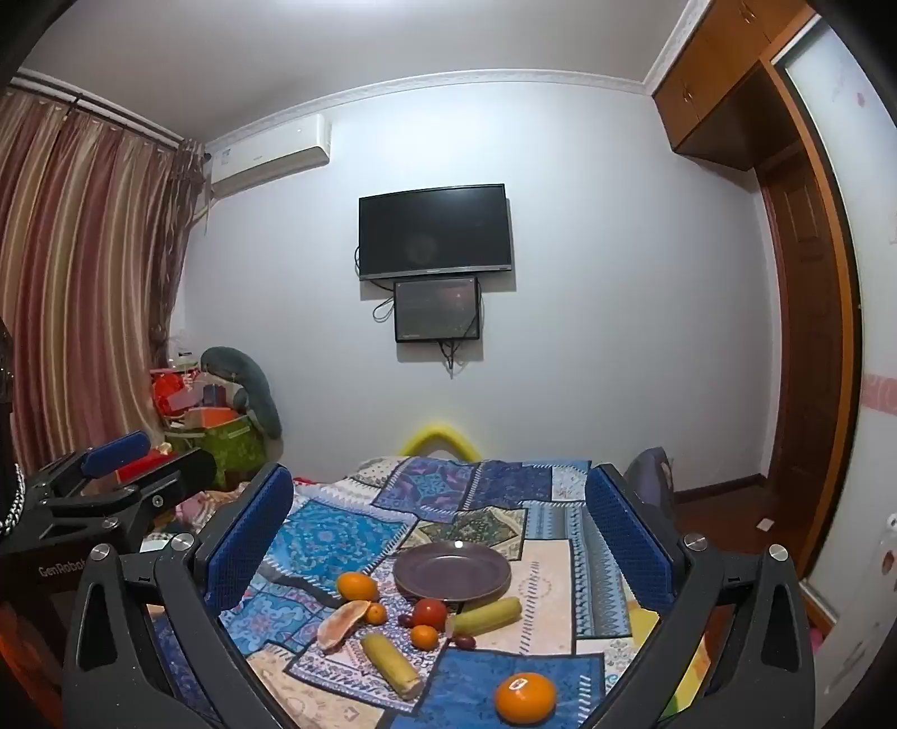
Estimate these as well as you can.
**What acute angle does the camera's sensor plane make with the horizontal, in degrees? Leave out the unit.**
85

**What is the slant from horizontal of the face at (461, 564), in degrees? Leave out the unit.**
2

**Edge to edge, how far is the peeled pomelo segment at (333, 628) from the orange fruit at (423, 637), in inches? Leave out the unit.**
3.1

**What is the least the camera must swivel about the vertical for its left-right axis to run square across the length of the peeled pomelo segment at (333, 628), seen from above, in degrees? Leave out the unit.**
22

